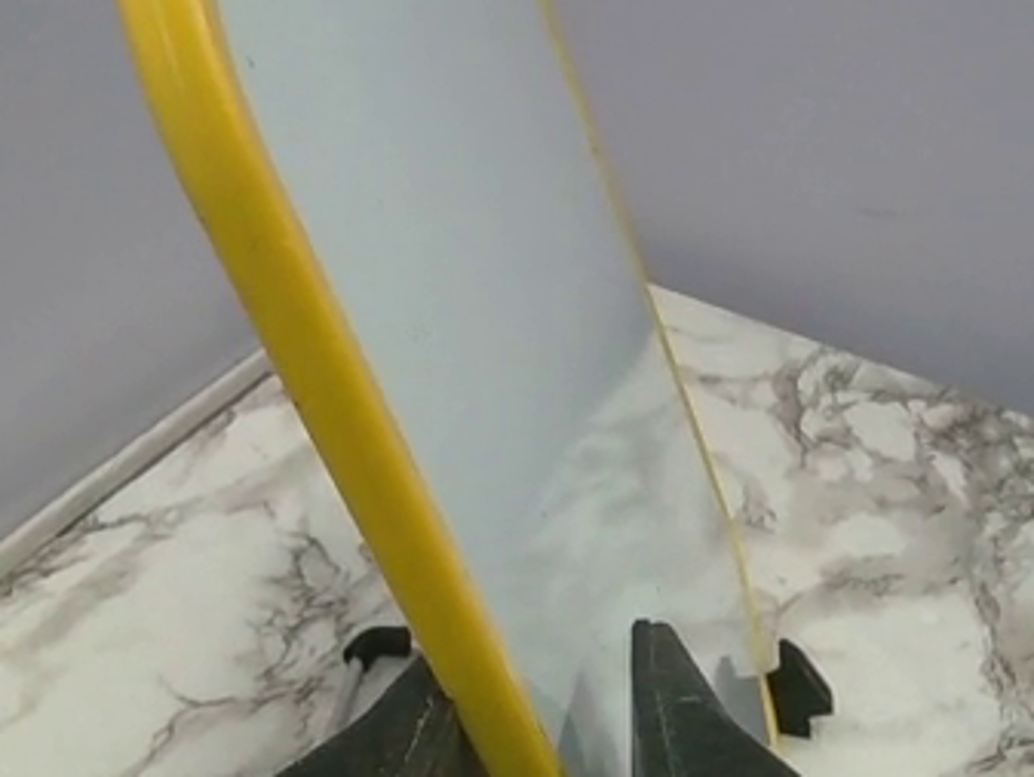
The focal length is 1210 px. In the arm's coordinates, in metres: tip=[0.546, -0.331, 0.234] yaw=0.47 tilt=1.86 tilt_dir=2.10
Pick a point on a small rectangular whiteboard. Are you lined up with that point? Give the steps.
Small rectangular whiteboard: pixel (354, 66)
Spot straight below the gripper: (561, 654)
Error right in the image ≈ -0.032 m
Error up in the image ≈ 0.013 m
Image right, in the arm's axes = (cos(yaw), sin(yaw)) = (cos(0.47), sin(0.47)) = (0.892, 0.453)
Image up, in the arm's axes = (-sin(yaw), cos(yaw)) = (-0.453, 0.892)
Move = error right × image right + error up × image up = -0.032 × (0.892, 0.453) + 0.013 × (-0.453, 0.892) = (-0.034, -0.003) m
New position = tip + move = (0.546, -0.331) + (-0.034, -0.003) = (0.512, -0.334) m
Length of the move = √((-0.034)² + (-0.003)²) = 0.034 m
Lined up (within 0.02 m)? 0.034 ≥ 0.02, so no
